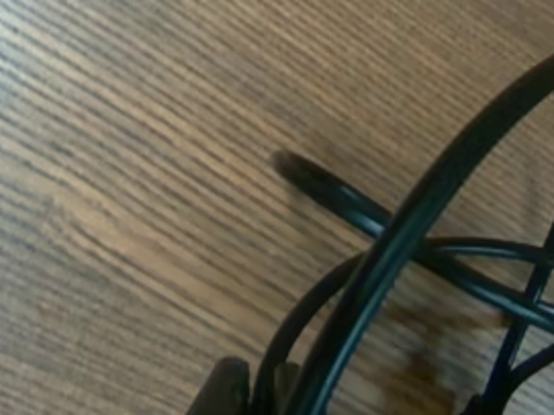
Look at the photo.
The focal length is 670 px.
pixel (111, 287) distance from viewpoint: 147 millimeters
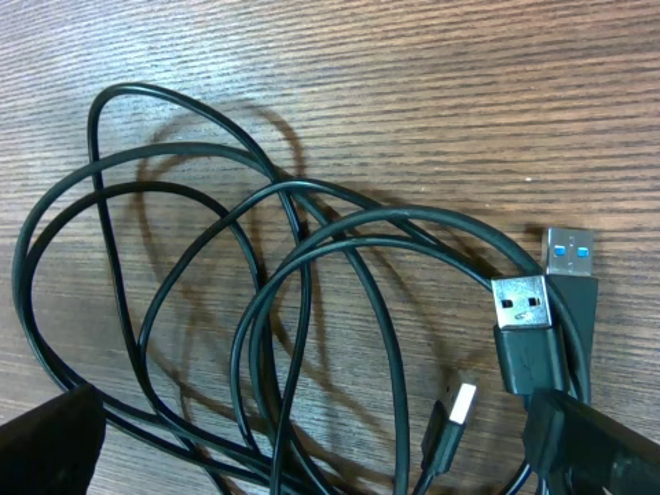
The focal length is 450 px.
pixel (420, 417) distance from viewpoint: 146 millimeters
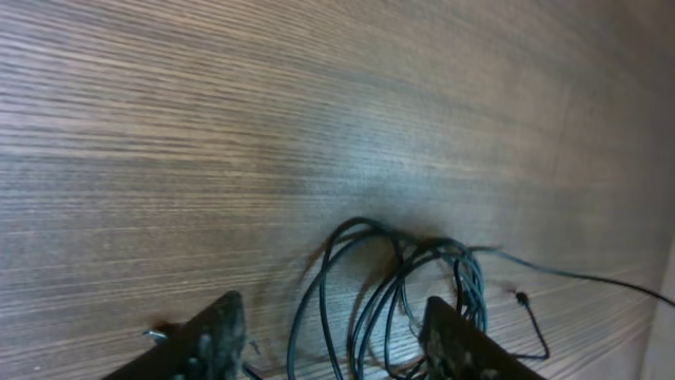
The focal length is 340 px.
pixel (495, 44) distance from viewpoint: 265 millimeters
